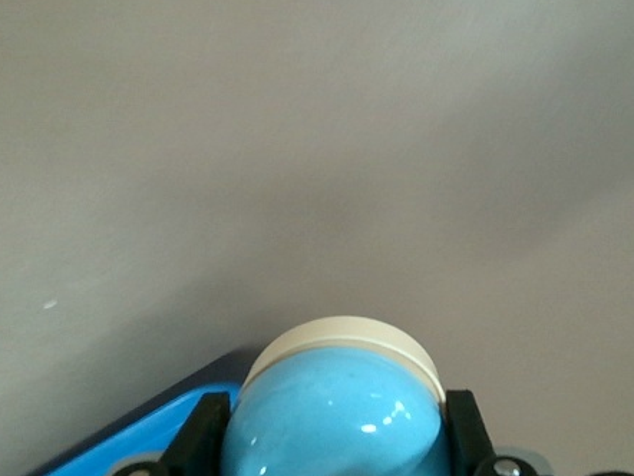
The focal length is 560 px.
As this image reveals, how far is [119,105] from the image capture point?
29.5 centimetres

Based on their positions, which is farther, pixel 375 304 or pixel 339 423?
pixel 375 304

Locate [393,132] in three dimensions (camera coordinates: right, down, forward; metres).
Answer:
(0.041, -0.056, 0.290)

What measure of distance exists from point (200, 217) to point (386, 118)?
0.113 meters

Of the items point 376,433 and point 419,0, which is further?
point 419,0

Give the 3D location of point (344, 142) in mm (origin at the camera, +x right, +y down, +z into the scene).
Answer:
(15, -51, 293)

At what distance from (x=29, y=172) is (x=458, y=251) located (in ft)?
0.761

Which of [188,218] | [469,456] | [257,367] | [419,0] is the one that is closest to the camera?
[469,456]

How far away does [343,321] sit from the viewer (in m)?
0.154

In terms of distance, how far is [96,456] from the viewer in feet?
1.016

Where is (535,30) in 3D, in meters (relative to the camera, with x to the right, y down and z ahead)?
(0.114, -0.109, 0.276)

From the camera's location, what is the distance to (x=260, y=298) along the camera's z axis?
313 millimetres

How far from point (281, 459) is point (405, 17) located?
0.228 meters

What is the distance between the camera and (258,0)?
0.280 metres

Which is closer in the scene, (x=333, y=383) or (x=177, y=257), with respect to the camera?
(x=333, y=383)

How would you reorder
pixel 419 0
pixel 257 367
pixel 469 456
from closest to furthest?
pixel 469 456, pixel 257 367, pixel 419 0

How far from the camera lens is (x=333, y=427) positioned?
5.00 inches

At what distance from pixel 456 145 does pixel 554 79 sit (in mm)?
62

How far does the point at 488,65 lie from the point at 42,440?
0.325 m

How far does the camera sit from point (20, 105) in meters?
0.297

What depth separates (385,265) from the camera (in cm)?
30.6

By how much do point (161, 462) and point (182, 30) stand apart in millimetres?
225

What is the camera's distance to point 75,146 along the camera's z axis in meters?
0.300
